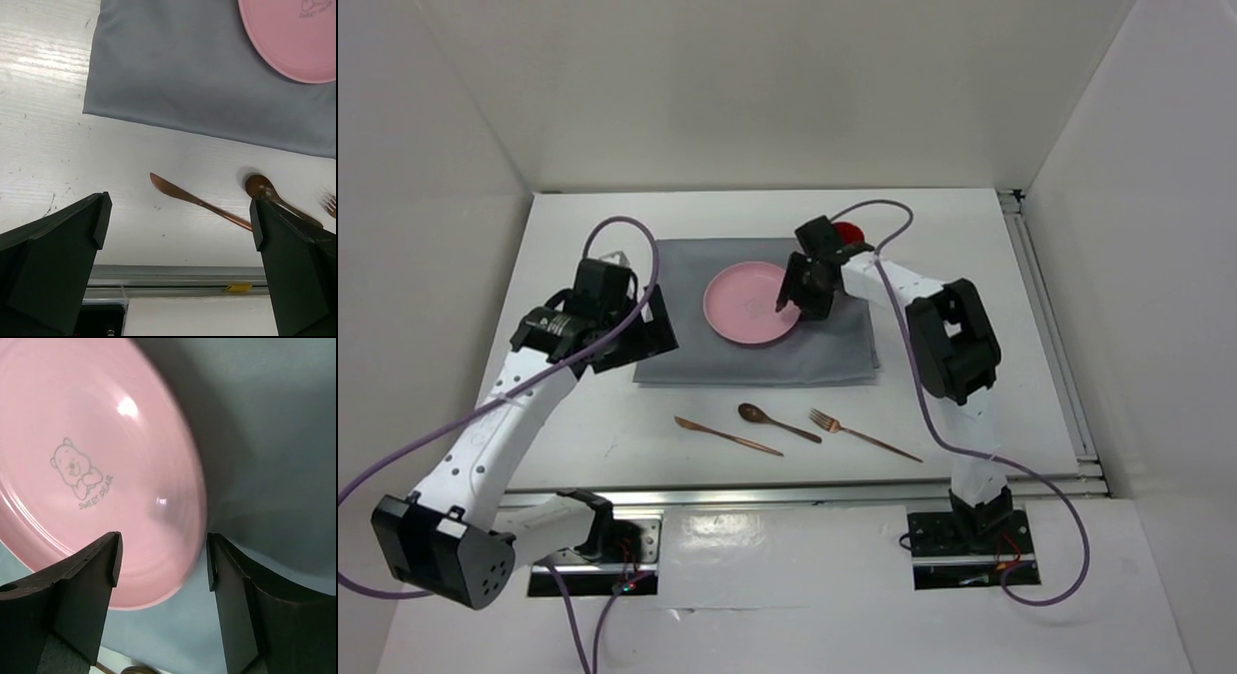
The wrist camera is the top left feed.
What's the range from the camera to point (x=92, y=31)?
Answer: 0.275m
The knife @ (x=196, y=202) — depth?
Answer: 0.346m
Please tell me whether point (x=4, y=22) or point (x=75, y=181) is farther from the camera.
Answer: point (x=75, y=181)
The knife @ (x=196, y=202) is how far from point (x=92, y=31)?
Answer: 0.220m
Point (x=71, y=208) is less than 0.09m from camera, true? Answer yes or no.
Answer: no
If I'm looking through this camera, how far away is point (x=324, y=53)?
Answer: 0.310m
Say the depth of point (x=13, y=120).
Answer: 0.287m
Where along the depth axis is point (x=163, y=154), counting from the camera?
Answer: 0.323m
